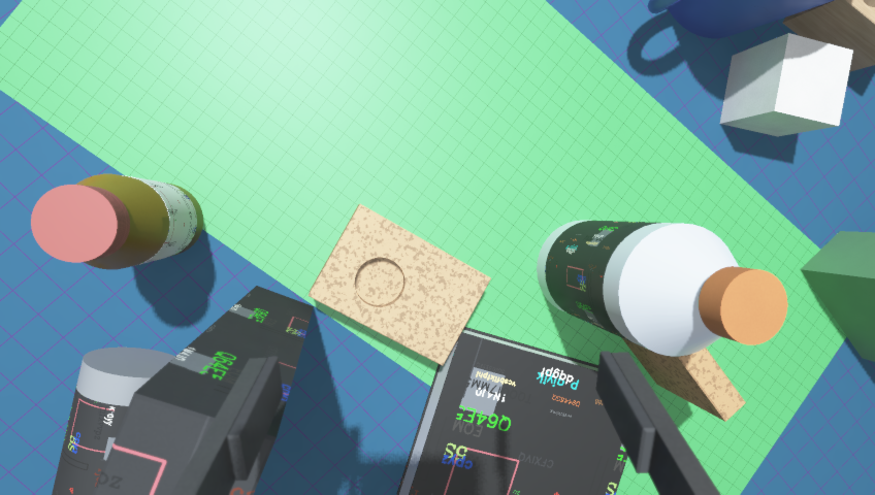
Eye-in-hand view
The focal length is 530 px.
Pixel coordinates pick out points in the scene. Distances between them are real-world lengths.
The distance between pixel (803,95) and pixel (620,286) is 19.5 centimetres.
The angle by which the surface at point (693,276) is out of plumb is 32 deg.
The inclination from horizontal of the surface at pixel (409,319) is 0 deg.
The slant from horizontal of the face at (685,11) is 85 deg.
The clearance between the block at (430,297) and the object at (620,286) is 4.0 centimetres.
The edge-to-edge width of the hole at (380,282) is 2.9 centimetres.
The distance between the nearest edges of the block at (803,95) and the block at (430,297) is 20.0 centimetres.
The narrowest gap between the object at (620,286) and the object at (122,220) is 20.9 centimetres.
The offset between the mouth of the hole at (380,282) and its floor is 0.7 centimetres.
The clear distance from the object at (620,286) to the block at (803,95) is 10.9 centimetres.
